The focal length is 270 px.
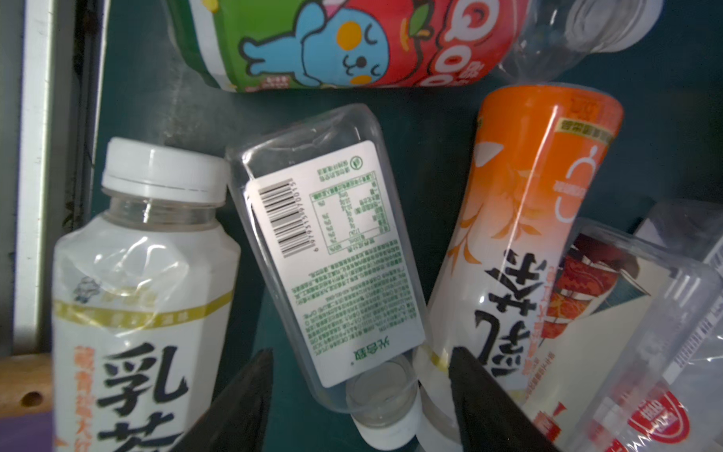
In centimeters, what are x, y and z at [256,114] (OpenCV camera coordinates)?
(-5.3, -5.3, 13.0)

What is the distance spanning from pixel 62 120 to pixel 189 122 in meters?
0.051

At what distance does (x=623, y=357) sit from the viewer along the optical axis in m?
0.142

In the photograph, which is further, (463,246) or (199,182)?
(463,246)

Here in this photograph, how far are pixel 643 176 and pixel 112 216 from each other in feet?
1.054

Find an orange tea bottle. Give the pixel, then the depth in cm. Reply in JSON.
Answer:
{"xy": [529, 218], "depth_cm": 11.7}

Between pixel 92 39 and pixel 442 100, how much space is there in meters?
0.170

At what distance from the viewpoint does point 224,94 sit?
125mm

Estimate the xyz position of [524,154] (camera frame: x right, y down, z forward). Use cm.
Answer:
(7.1, -3.0, 11.6)

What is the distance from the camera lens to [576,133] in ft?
0.360

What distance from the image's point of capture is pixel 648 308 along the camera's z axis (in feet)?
0.443

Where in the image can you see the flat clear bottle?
(324, 259)

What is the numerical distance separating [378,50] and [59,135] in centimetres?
14.3

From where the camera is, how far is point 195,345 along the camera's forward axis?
0.326ft

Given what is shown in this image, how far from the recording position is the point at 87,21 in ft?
0.357

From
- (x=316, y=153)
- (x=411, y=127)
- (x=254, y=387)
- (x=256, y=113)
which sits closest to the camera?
(x=254, y=387)

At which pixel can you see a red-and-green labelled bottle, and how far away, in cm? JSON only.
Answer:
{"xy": [366, 37], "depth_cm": 8.6}

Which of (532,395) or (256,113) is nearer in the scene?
(256,113)

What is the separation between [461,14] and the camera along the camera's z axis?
8.8 centimetres

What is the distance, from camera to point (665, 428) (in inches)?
7.63
